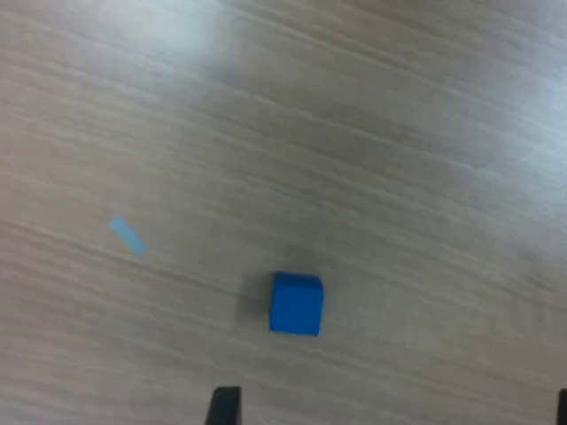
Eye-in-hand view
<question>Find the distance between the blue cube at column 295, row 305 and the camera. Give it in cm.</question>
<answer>Roughly 27cm from the viewpoint.</answer>
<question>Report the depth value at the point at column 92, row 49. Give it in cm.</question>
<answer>I'd say 28cm.</answer>
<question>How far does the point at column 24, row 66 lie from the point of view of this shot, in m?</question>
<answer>0.28m, roughly.</answer>
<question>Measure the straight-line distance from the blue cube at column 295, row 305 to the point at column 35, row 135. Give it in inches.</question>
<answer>~6in</answer>
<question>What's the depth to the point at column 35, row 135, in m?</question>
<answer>Roughly 0.28m.</answer>
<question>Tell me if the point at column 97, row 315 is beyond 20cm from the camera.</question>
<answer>Yep</answer>
